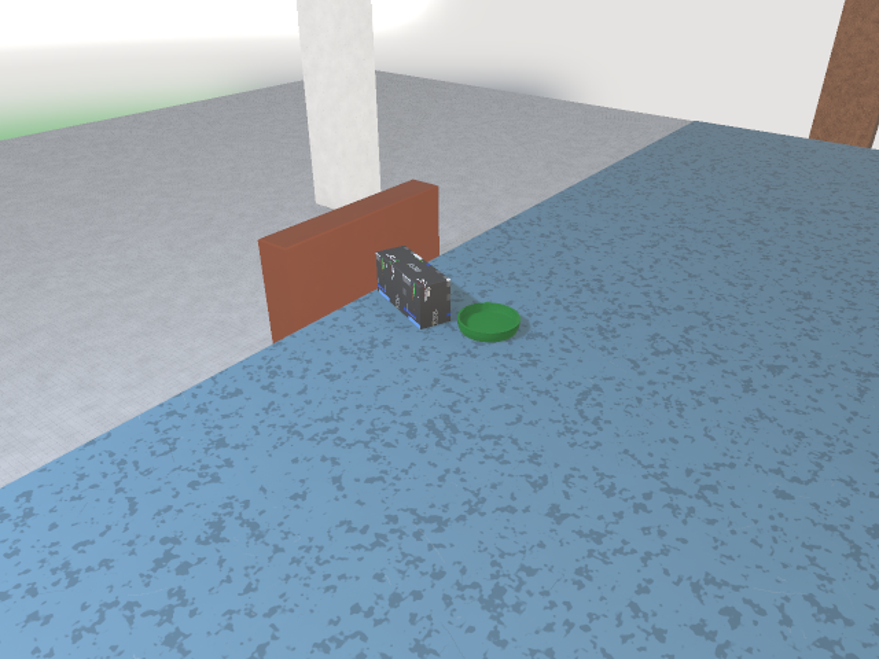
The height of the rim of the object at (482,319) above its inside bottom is 1cm.
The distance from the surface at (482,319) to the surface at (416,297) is 8cm.
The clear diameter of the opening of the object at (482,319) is 6cm.
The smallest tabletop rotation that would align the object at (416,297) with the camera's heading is 30 deg.
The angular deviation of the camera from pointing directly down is 60 deg.
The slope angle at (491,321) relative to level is 0 deg.
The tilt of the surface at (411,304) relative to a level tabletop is 90 deg.
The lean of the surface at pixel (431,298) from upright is 0 deg.
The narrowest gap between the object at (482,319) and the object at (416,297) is 1cm.
